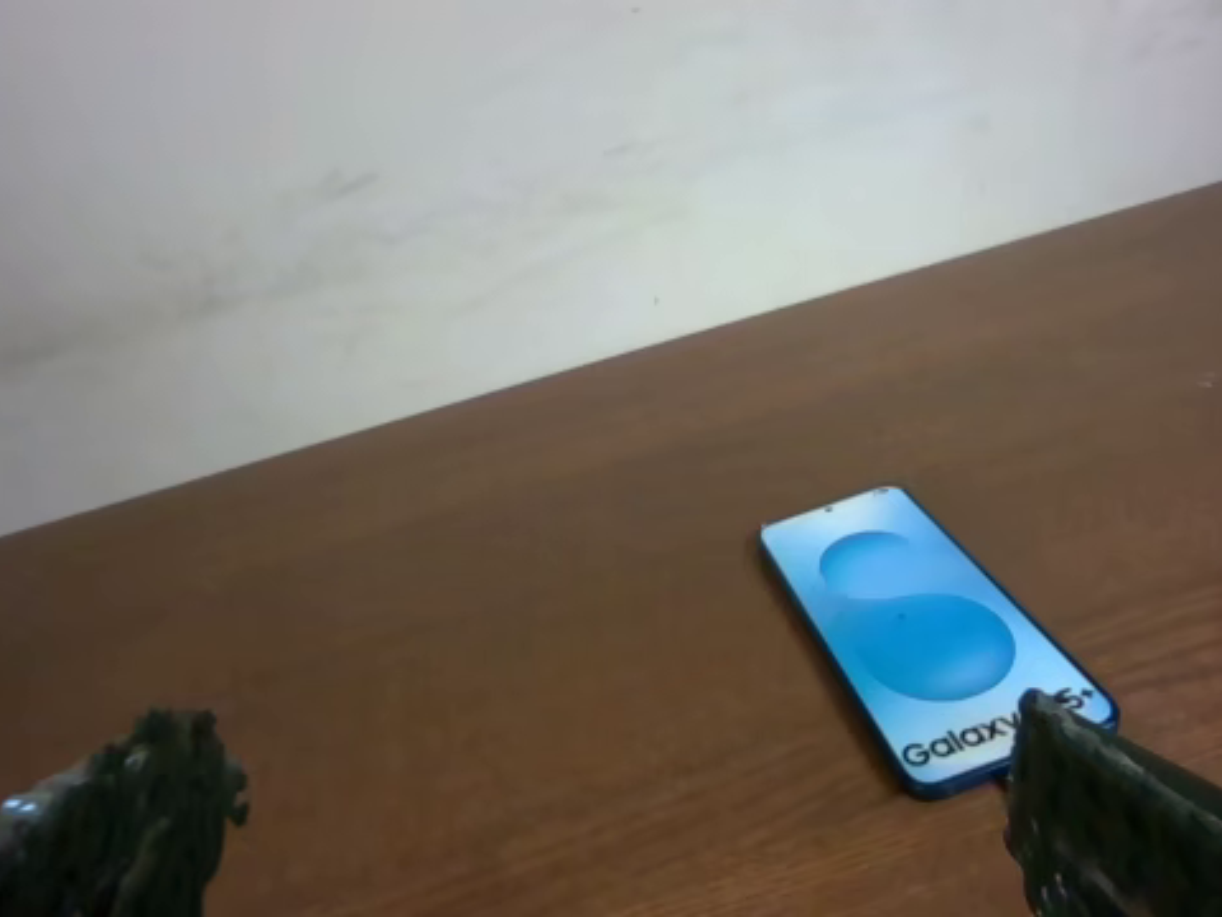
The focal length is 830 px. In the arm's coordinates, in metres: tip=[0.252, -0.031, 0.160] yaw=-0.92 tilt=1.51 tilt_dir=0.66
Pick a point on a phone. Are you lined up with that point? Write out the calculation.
Phone: pixel (938, 645)
Going straight down, the gripper lands: below the picture
Offset right in the picture ~ 0.085 m
Offset up in the picture ~ 0.169 m
Picture right, in the arm's axes = (cos(yaw), sin(yaw)) = (cos(-0.92), sin(-0.92)) = (0.606, -0.796)
Picture up, in the arm's axes = (-sin(yaw), cos(yaw)) = (0.796, 0.606)
Move = offset right * picture right + offset up * picture up = 0.085 * (0.606, -0.796) + 0.169 * (0.796, 0.606) = (0.186, 0.035) m
New position = tip + move = (0.252, -0.031) + (0.186, 0.035) = (0.438, 0.004) m
Distance to move = sqrt(0.186**2 + 0.035**2) = 0.189 m
Lined up (within 0.02 m)? 0.189 >= 0.02, so no
